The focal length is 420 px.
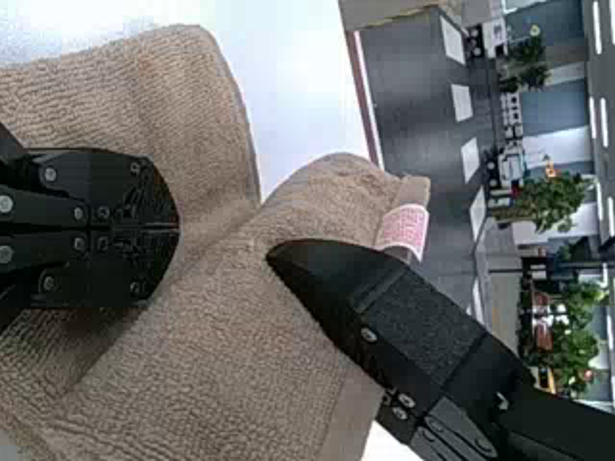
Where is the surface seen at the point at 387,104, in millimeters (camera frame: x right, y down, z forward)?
(625, -986, 3240)

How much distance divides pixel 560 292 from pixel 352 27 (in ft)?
35.784

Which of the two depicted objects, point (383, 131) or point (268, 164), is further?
point (383, 131)

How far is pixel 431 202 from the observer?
4187mm

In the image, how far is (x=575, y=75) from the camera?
10.445 metres

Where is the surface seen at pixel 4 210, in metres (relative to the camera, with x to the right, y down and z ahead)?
(-0.089, -0.006, 0.123)

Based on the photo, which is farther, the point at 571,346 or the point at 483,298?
the point at 571,346

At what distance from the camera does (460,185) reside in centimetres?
559.7

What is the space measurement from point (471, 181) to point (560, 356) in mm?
5470

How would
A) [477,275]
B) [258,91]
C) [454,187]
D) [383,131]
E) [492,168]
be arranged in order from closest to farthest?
[258,91] < [383,131] < [454,187] < [477,275] < [492,168]

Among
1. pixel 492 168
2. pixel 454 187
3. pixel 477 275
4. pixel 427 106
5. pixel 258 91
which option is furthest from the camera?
pixel 492 168

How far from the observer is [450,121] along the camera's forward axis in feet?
18.064

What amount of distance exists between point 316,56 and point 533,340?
1106.6 centimetres

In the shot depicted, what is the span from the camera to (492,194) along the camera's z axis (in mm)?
8468

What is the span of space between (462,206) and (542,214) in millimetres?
3193

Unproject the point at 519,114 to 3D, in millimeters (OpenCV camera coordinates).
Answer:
(5745, -3149, 11076)

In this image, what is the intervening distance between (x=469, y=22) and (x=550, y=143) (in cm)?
520.0

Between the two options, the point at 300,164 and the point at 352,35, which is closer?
the point at 300,164

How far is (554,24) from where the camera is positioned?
10635 millimetres

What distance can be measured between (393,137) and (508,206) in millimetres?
5902

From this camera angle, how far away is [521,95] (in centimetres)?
1101.9

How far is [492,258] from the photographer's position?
23.819 feet

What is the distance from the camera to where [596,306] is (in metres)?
10.482
